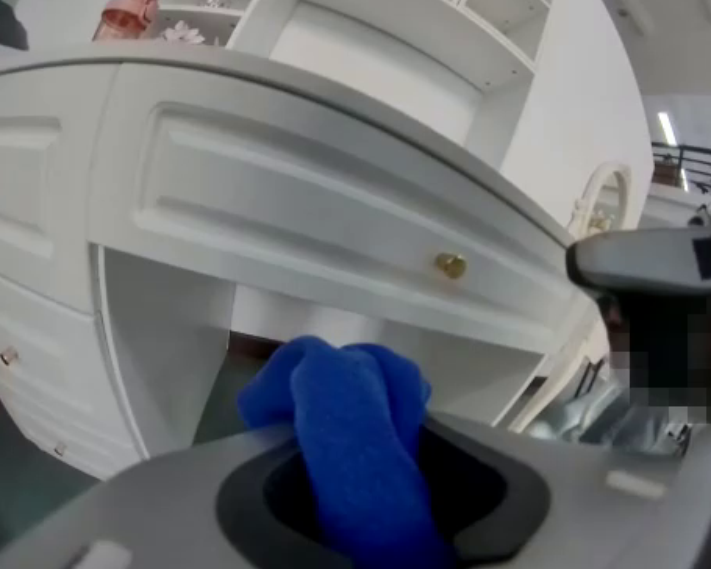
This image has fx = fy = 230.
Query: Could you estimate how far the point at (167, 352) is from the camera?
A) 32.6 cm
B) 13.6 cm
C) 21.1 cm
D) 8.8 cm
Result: A)
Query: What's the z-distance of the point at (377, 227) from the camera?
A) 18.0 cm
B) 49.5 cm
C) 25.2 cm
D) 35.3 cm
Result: A)
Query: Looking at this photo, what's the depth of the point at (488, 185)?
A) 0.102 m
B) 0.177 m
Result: B)
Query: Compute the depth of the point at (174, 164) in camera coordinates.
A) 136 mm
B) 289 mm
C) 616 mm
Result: A)
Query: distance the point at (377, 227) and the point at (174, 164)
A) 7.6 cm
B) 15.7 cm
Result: B)
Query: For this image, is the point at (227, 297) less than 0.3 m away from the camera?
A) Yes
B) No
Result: B)
